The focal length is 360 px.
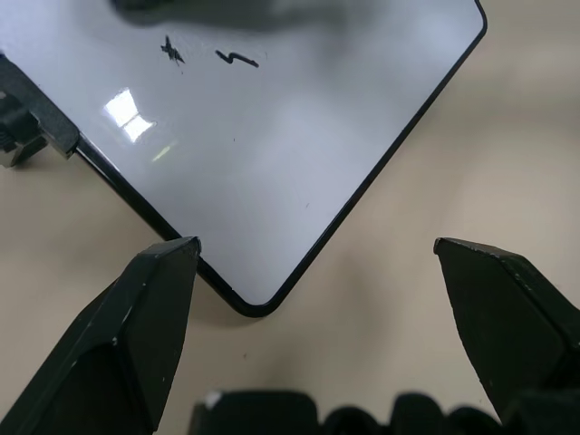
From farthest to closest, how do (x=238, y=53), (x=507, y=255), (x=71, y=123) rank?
(x=238, y=53), (x=71, y=123), (x=507, y=255)

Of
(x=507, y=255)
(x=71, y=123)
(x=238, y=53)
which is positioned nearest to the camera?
(x=507, y=255)

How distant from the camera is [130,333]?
0.061 metres

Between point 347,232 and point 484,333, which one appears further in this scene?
point 347,232

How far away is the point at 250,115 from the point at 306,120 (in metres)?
0.028

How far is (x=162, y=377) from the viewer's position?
0.240 feet

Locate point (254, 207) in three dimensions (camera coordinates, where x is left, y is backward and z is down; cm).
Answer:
(1.4, -14.1, -0.5)

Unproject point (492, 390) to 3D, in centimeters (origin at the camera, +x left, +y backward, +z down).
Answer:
(-4.4, -7.6, 3.7)

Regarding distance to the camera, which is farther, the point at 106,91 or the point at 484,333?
the point at 106,91

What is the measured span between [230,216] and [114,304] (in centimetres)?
7.4

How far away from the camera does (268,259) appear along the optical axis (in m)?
0.141

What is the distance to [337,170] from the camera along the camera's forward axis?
0.166 metres

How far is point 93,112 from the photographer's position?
0.377ft

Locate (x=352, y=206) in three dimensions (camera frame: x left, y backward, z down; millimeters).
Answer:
(-29, -167, -6)

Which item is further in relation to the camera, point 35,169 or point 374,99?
point 374,99

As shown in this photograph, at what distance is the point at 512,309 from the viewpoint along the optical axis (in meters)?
0.071

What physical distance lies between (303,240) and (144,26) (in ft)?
0.328

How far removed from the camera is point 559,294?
67 mm

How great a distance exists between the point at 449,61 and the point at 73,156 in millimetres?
214

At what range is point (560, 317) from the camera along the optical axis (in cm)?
6.2

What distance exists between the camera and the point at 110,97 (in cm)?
11.8

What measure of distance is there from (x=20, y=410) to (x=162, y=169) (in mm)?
86

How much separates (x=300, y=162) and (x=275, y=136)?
0.015m
